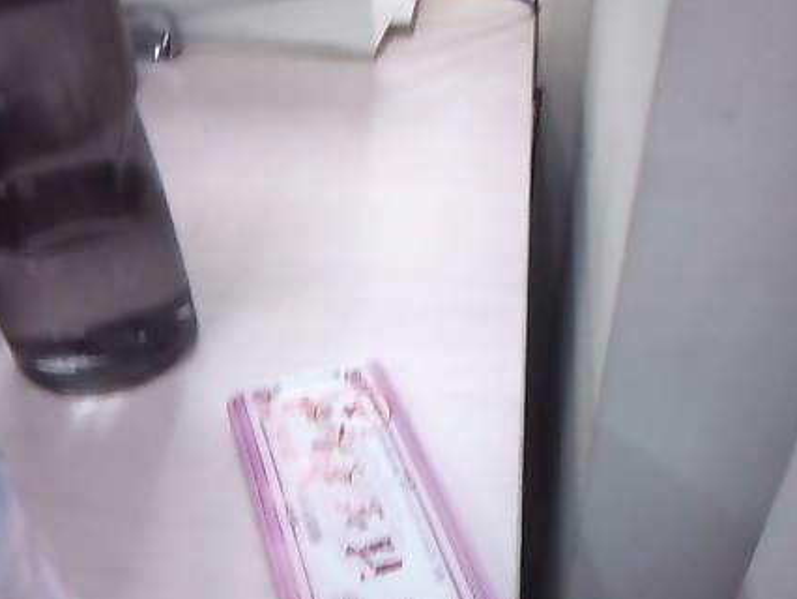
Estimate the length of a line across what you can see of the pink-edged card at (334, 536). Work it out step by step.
Actual size: about 6.0 cm
Opposite edges: (270, 555), (448, 503)
Apparent size = sqrt((448 - 270)^2 + (555 - 503)^2) = 185 px
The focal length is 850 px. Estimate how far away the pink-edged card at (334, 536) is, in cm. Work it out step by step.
Depth = focal length * actual size / apparent size = 850 * 6.0 / 185 = 27.6 cm
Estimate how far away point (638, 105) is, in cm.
28.6
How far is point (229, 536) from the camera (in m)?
0.283
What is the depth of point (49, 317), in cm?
31.1
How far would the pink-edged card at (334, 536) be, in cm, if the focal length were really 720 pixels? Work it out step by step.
Depth = focal length * actual size / apparent size = 720 * 6.0 / 185 = 23.4 cm
